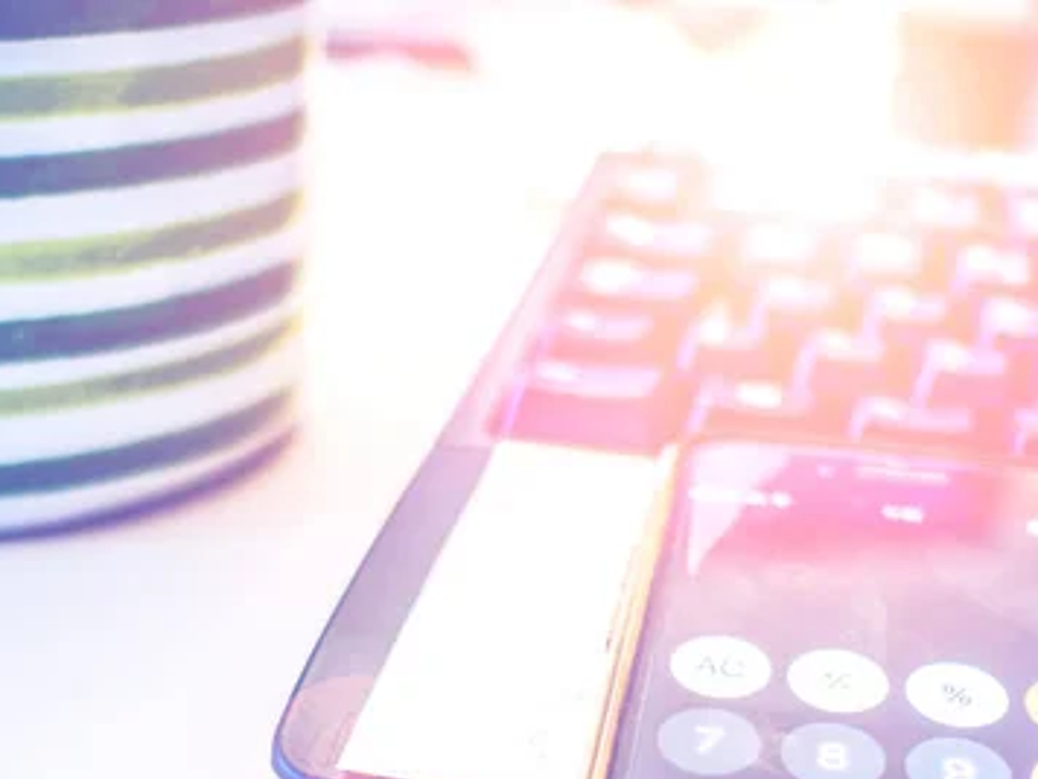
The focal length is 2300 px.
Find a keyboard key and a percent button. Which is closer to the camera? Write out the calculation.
Keyboard key: at (911, 424), depth ~ 29.0 cm
Percent button: at (957, 695), depth ~ 24.0 cm
Depths: 24.0 < 29.0
Closer to the camera: percent button
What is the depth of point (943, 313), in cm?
30.7
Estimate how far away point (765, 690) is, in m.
0.24
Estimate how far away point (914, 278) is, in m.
0.32
